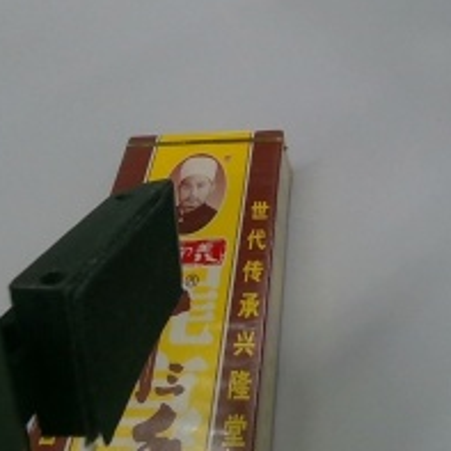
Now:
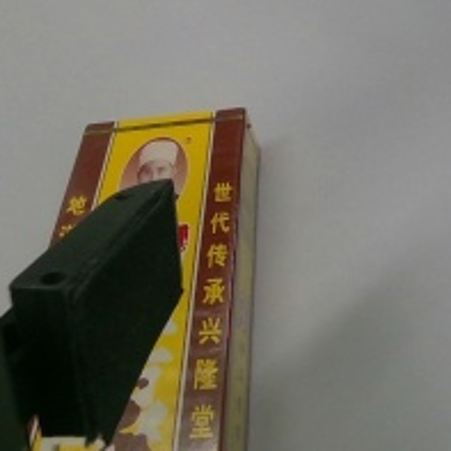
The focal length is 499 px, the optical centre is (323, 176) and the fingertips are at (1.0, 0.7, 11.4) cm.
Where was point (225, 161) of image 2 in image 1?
[262, 180]
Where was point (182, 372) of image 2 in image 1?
[216, 381]
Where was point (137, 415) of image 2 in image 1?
[172, 421]
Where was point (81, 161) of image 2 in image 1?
[123, 172]
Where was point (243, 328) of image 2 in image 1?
[273, 342]
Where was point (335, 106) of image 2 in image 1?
[365, 132]
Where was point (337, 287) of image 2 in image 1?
[363, 306]
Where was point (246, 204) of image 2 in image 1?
[279, 223]
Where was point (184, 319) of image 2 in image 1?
[219, 330]
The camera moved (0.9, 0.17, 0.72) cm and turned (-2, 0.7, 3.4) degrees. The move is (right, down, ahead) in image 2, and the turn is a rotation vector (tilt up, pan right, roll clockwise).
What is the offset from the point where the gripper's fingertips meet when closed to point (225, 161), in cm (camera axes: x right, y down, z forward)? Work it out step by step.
In image 1: (262, 180)
Lens distortion: small
Corrected for the turn = (262, 180) rotated by (2, -0.7, -3.4) degrees = (256, 166)
Shift in x = 256 - 225 = 31 px
Pixels from centre = 256 - 323 = -67 px
Depth = (focal length * move right - pixels from centre * move ahead) / shift = (499 * 0.9 - (-67) * 0.72) / 31 = (449.1 - (-48.24)) / 31 = 497.34 / 31 = 16.0 cm
Right of the camera = (x - centre x) * depth / focal length = (225 - 323) * 16.0 / 499 = -3.1 cm
Down from the camera = (y - centre y) * depth / focal length = (161 - 176) * 16.0 / 499 = -0.5 cm
Offset = (right, down, depth) - fingertips = (-3.1, -0.5, 16.0) - (1.0, 0.7, 11.4) = (-4.1, -1.2, 4.6) cm
If I closed now, would that point be between the fingertips? no
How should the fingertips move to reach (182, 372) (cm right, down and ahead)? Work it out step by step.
In image 1: (216, 381)
Lens distortion: small
Corrected for the turn = (216, 381) rotated by (2, -0.7, -3.4) degrees = (223, 367)
Shift in x = 223 - 182 = 41 px
Pixels from centre = 223 - 323 = -100 px
Depth = (focal length * move right - pixels from centre * move ahead) / shift = (499 * 0.9 - (-100) * 0.72) / 41 = (449.1 - (-72)) / 41 = 521.1 / 41 = 12.7 cm
Right of the camera = (x - centre x) * depth / focal length = (182 - 323) * 12.7 / 499 = -3.6 cm
Down from the camera = (y - centre y) * depth / focal length = (372 - 176) * 12.7 / 499 = 5.0 cm
Offset = (right, down, depth) - fingertips = (-3.6, 5.0, 12.7) - (1.0, 0.7, 11.4) = (-4.6, 4.3, 1.3) cm
If I closed now, would that point be between the fingertips? no
